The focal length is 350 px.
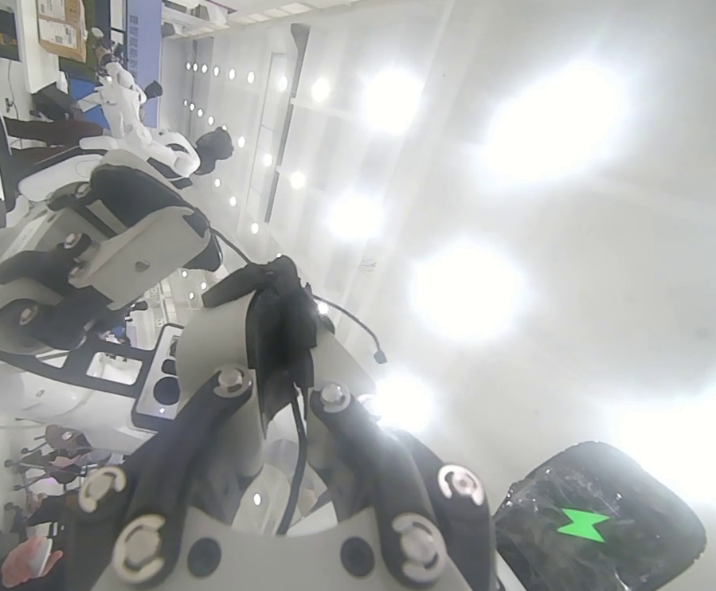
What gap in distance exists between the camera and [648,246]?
471.4cm

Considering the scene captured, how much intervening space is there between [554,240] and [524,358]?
1610 mm

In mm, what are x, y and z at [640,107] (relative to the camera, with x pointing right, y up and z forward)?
(3231, 2208, 5027)

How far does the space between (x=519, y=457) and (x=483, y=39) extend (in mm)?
6378

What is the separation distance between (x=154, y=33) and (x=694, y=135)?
8670 mm

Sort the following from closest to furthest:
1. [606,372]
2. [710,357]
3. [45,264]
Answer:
[45,264]
[710,357]
[606,372]

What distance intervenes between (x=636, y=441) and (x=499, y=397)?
1402 millimetres

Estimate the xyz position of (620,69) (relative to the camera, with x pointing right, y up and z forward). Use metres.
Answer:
(3.144, 2.793, 5.235)

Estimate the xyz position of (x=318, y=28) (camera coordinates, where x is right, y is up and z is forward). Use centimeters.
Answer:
(-94.5, 576.3, 781.4)

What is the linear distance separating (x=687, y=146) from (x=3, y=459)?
740.6 cm

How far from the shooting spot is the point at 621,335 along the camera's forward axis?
15.649 ft

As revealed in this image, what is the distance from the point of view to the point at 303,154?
7495mm

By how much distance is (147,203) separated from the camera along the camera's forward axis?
129mm

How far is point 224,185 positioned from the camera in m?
8.22

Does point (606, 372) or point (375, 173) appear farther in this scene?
point (375, 173)

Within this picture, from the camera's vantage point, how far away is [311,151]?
7.41 metres

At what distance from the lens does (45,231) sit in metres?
0.13

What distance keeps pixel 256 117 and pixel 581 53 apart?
5.84 meters

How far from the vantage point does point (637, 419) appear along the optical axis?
464.8cm

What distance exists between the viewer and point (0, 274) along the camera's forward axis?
4.57 inches

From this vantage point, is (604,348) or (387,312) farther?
(387,312)

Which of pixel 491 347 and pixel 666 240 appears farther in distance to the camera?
pixel 491 347

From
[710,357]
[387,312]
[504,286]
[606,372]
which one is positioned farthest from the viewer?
[387,312]
